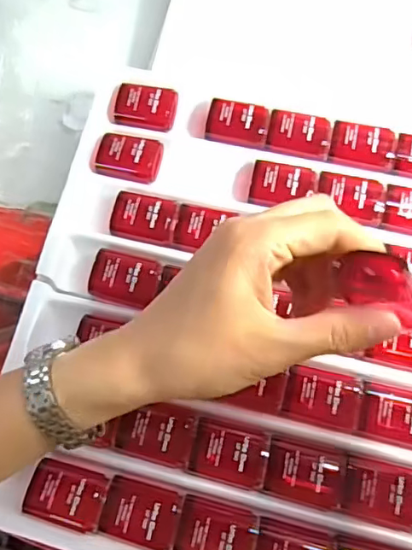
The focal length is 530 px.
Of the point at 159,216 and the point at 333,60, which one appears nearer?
the point at 159,216

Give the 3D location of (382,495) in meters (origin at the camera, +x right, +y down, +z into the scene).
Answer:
(0.094, 0.117, 0.290)

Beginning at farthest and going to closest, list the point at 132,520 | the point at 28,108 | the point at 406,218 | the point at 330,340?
the point at 28,108, the point at 406,218, the point at 132,520, the point at 330,340

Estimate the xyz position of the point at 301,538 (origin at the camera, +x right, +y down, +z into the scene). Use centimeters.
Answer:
(5.1, 14.0, 29.0)

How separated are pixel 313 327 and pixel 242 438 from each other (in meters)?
0.114

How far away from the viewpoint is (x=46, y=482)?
0.979 feet

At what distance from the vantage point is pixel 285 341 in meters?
0.213

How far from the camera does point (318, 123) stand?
0.356m

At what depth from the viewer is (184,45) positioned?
438 millimetres

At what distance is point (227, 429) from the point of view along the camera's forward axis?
0.996 ft

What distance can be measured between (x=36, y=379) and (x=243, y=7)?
14.80 inches

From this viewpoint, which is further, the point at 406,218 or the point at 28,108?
the point at 28,108

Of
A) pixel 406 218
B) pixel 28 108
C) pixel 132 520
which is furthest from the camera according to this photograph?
pixel 28 108

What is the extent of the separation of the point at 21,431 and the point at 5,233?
0.242m

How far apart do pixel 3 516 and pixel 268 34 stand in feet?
1.365

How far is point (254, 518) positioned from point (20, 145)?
1.088ft

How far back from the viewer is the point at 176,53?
1.430 ft

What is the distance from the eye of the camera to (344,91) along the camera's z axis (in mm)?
450

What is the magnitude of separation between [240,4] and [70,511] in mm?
412

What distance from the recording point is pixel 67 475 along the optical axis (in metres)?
0.300

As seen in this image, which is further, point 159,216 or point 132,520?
point 159,216

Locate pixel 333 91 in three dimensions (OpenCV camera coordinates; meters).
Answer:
(0.110, -0.159, 0.451)

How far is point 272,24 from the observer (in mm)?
456
